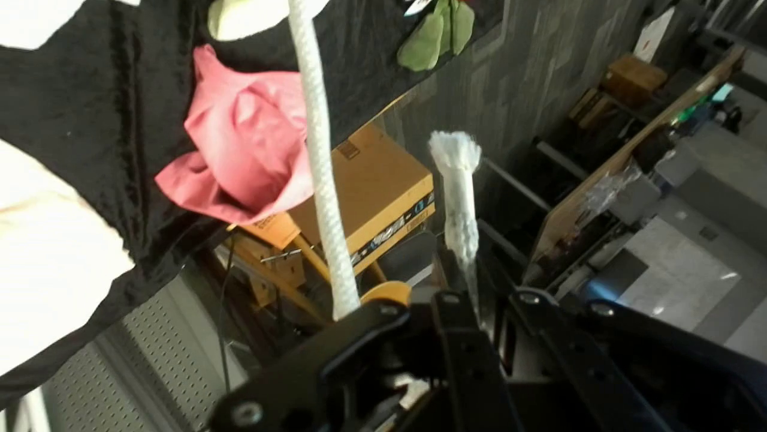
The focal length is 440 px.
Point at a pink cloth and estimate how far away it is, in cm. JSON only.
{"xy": [246, 120], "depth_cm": 47.1}
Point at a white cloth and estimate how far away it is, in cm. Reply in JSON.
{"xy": [65, 258], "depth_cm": 43.8}
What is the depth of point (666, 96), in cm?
300.7
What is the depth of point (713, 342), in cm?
10.7
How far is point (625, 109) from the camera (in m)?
3.079
